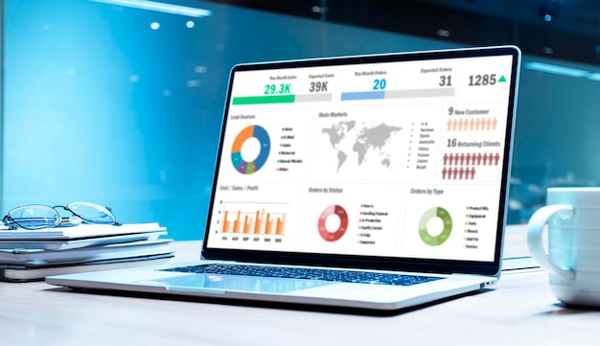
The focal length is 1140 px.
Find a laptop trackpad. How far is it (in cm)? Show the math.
Pixel: (236, 284)
Opposite edges: (144, 282), (332, 284)
Apparent span = sqrt((332 - 144)^2 + (284 - 282)^2) = 188 px
Real span: about 19.0 cm
Distance = focal length * real span / apparent span = 1140 * 19.0 / 188 = 115.2 cm
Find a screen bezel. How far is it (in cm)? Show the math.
Pixel: (375, 259)
Opposite edges: (202, 247), (513, 118)
Apparent span = sqrt((513 - 202)^2 + (247 - 118)^2) = 337 px
Real span: about 38.4 cm
Distance = focal length * real span / apparent span = 1140 * 38.4 / 337 = 129.9 cm
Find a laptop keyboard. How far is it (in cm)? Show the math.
Pixel: (306, 274)
Opposite edges: (164, 270), (442, 278)
Apparent span = sqrt((442 - 164)^2 + (278 - 270)^2) = 278 px
Real span: about 30.0 cm
Distance = focal length * real span / apparent span = 1140 * 30.0 / 278 = 123.0 cm
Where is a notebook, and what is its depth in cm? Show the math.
Pixel: (353, 184)
Opposite edges: (54, 284), (514, 115)
Apparent span = sqrt((514 - 54)^2 + (284 - 115)^2) = 490 px
Real span: about 56.9 cm
Distance = focal length * real span / apparent span = 1140 * 56.9 / 490 = 132.4 cm
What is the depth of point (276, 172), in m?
1.404
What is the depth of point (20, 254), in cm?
132.5
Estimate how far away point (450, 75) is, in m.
1.331
